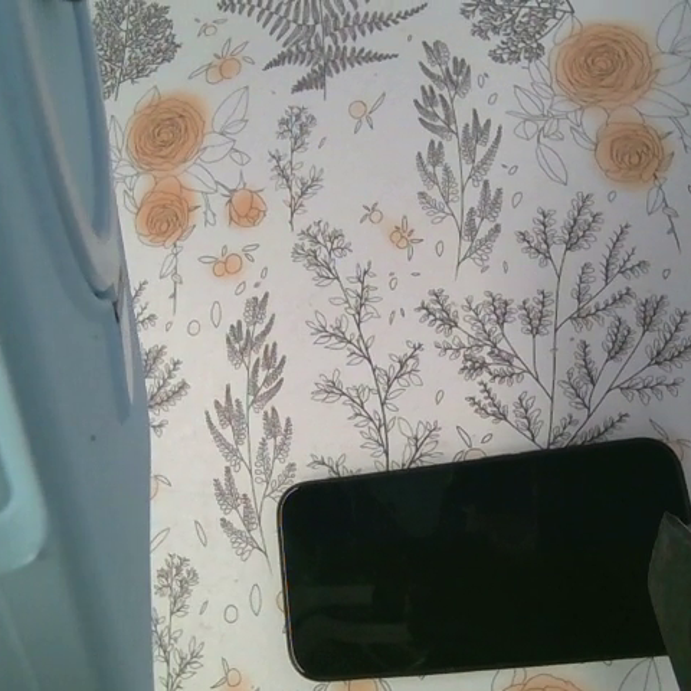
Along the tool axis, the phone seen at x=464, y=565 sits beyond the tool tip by 10cm.
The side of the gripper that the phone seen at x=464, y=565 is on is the right.
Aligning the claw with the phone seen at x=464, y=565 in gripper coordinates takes 3cm right and 9cm down.
